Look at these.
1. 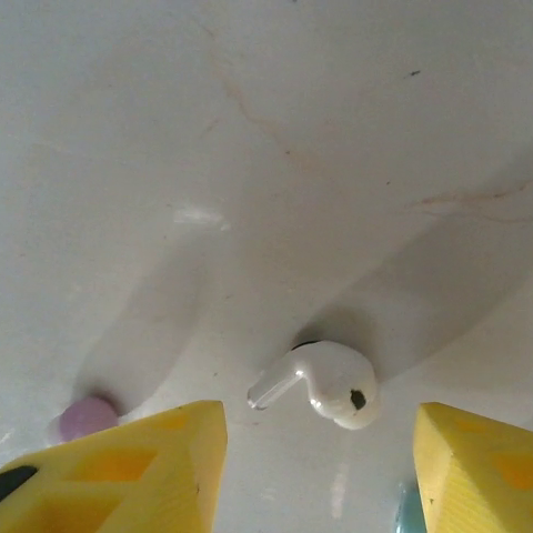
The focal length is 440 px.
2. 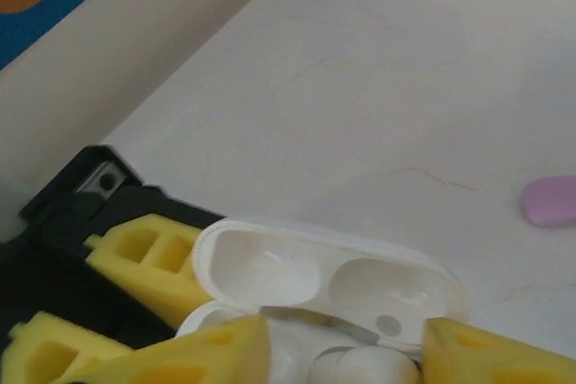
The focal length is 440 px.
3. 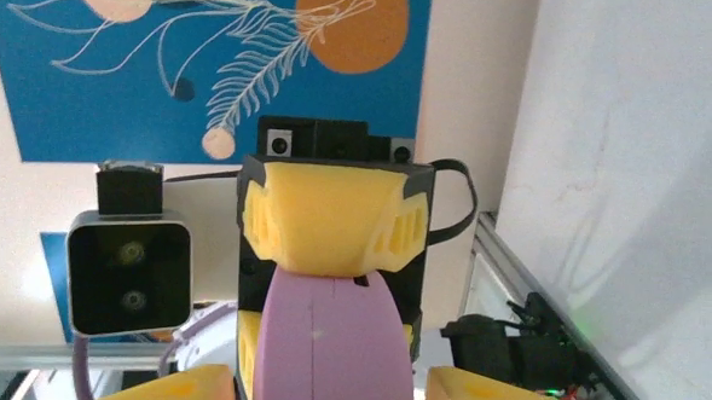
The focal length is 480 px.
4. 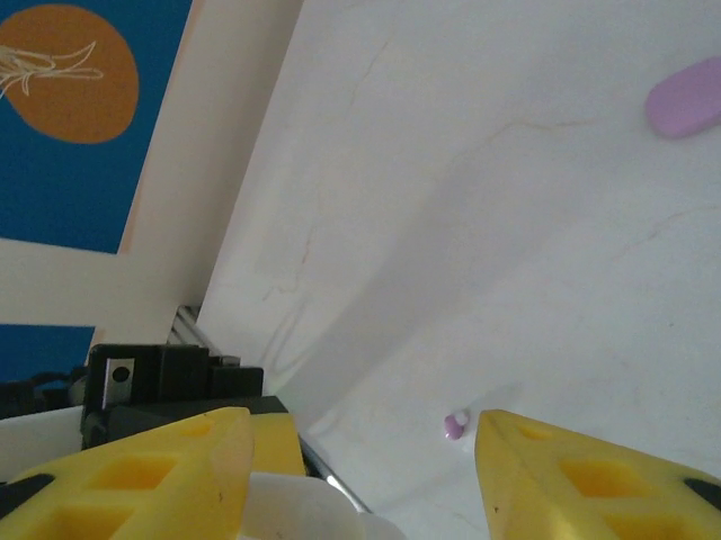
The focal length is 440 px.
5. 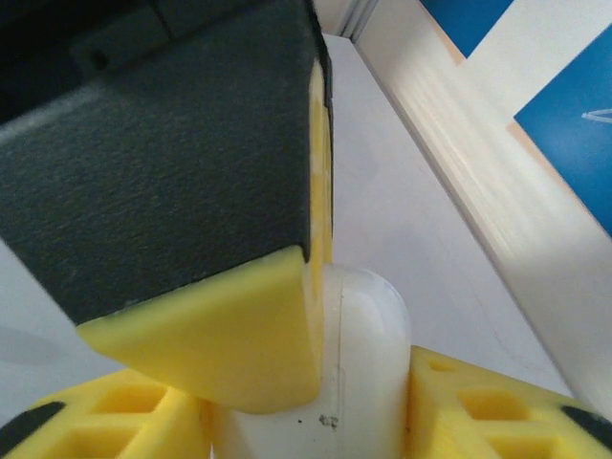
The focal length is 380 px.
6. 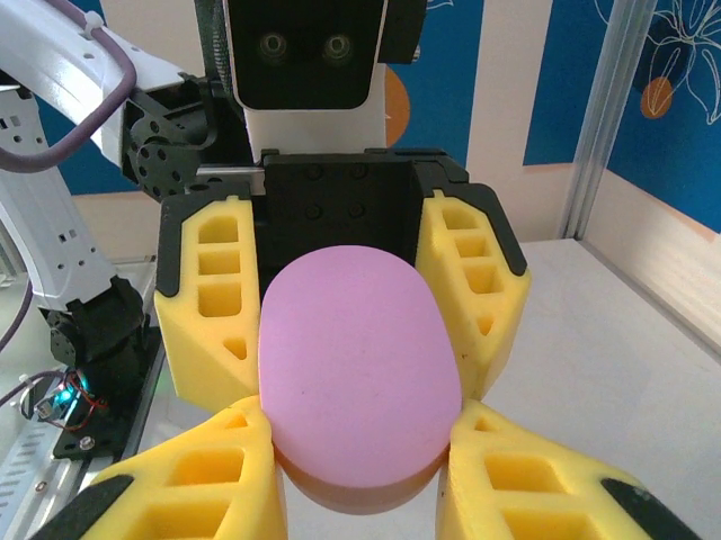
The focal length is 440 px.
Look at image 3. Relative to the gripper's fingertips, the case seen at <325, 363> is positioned 0.1cm left, 1.5cm up and 1.0cm back.
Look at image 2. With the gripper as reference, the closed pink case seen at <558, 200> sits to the right.
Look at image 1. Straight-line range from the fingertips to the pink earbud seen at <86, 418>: 7.1cm.
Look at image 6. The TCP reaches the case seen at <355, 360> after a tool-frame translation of 0.2cm left, 1.8cm up and 0.0cm back.
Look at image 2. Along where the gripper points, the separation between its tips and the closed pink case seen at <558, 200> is 26.0cm.
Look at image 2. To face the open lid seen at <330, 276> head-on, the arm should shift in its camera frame up.
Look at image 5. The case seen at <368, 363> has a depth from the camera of 7.2cm.
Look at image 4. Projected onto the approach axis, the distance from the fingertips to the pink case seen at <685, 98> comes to 25.3cm.
